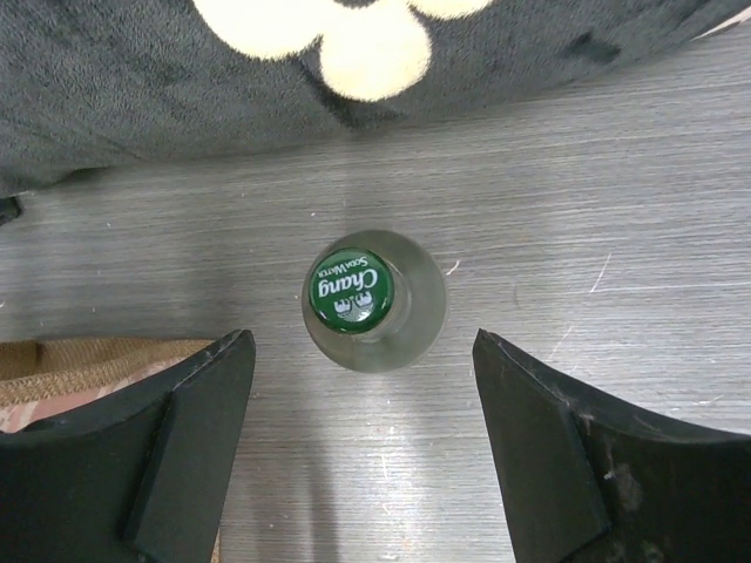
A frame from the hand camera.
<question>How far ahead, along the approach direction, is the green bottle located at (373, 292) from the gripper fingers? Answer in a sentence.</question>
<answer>The green bottle located at (373, 292) lies ahead of the gripper tips, along the gripper axis, by 0.005m.</answer>
